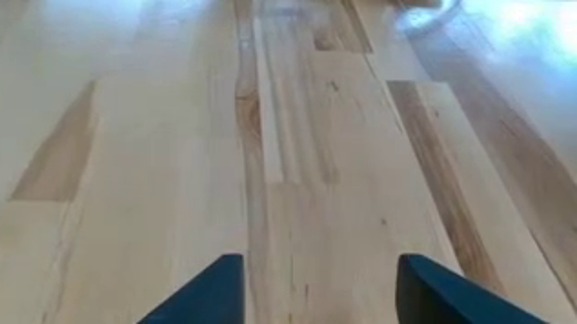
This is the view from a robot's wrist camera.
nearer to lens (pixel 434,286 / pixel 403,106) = pixel 434,286
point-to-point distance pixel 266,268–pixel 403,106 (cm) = 17.0
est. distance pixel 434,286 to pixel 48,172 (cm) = 25.6
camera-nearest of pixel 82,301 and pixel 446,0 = pixel 82,301
